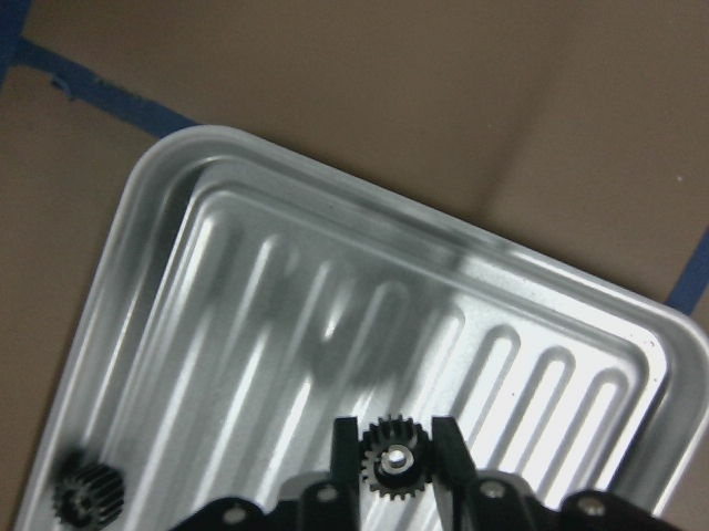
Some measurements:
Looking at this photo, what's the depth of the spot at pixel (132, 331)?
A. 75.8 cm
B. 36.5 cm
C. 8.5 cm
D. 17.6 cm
D
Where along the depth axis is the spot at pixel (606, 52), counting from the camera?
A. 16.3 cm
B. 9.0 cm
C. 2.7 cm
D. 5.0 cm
A
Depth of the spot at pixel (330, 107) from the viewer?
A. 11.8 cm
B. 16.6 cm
B
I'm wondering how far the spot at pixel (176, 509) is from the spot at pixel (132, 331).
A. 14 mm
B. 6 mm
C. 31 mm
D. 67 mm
D
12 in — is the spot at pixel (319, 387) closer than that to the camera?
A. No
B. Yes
B
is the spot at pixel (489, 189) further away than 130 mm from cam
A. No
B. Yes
B
